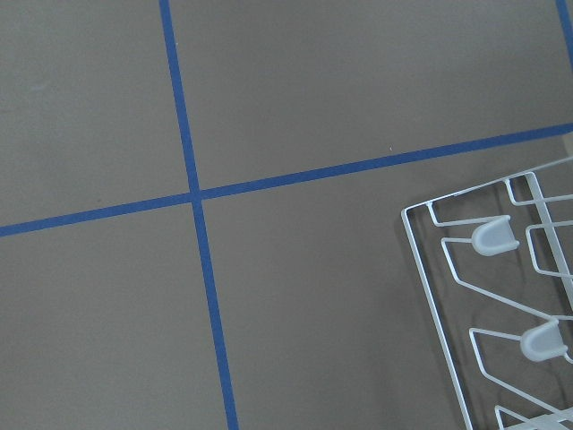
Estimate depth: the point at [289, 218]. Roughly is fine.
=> Looks like 41 centimeters.
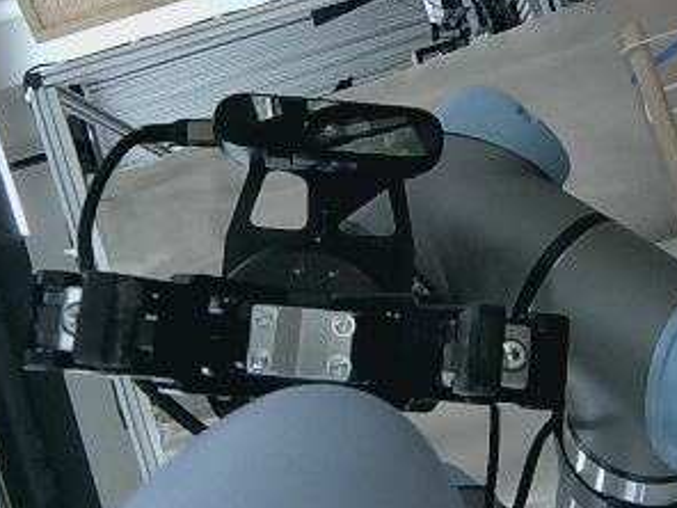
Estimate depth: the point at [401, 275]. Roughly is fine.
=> Looks like 41 centimeters.
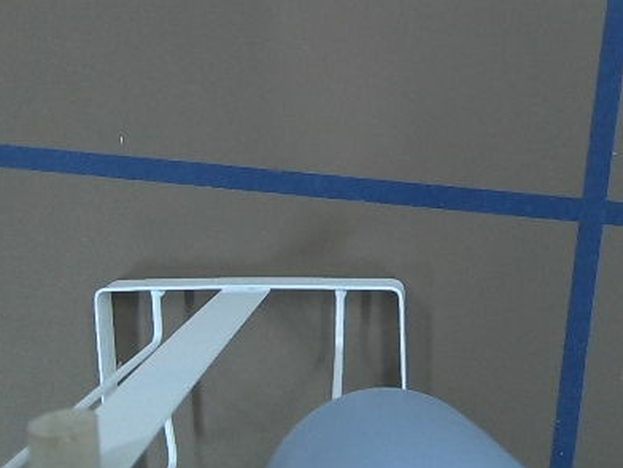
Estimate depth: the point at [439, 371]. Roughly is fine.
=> Looks like 32 centimeters.
